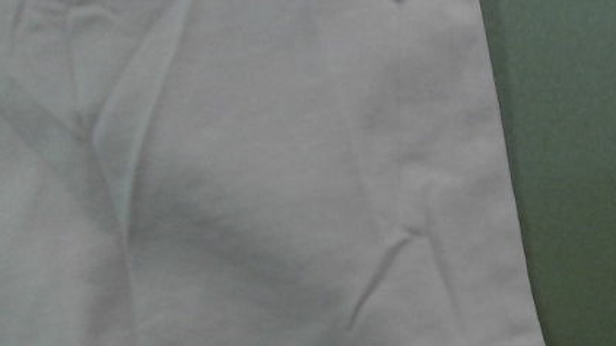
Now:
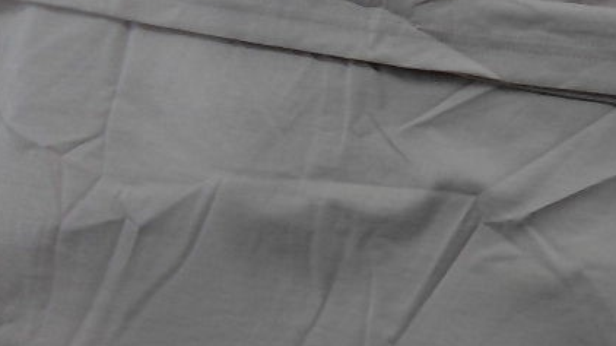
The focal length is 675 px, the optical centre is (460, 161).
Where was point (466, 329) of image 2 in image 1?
out of view
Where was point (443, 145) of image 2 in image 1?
out of view
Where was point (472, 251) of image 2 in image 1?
out of view
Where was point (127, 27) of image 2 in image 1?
out of view
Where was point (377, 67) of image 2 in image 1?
out of view
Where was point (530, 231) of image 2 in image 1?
out of view
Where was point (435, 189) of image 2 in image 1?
out of view
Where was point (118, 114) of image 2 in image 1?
out of view
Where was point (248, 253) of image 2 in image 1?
out of view
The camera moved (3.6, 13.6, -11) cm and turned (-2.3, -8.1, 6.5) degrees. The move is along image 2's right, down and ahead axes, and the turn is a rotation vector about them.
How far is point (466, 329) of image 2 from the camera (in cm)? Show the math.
Same point in image 1: out of view, so can't triangulate
Depth ≈ 28.4 cm
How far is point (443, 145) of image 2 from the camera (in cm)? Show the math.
Same point in image 1: out of view, so can't triangulate
Depth ≈ 28.7 cm
